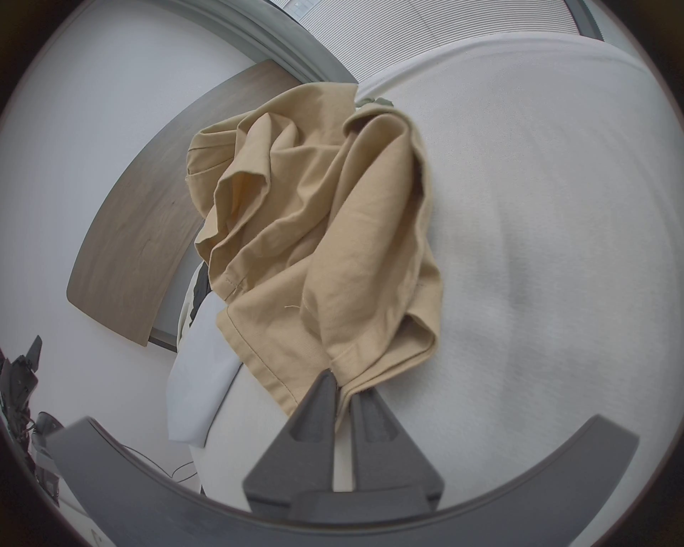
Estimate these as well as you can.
Can you tell me whether the surface at 208,357 or the surface at 362,233 is closer to the camera?
surface at 362,233
From where this photo was taken, how far away is the surface at 280,424? (in cm) Leave out the unit.
9.6
What distance separates the surface at 463,164 from the camera? (in cm) Leave out the unit.
9.7
I need to know: is the surface at 470,316 nearer the camera than the surface at 293,245 is? Yes or no?
Yes.
Depth to the surface at 284,264, please. (in cm) Leave out the unit.
11.0
Distance, the surface at 280,424 to the surface at 463,164? (in cm) Leave out the unit.
20.8
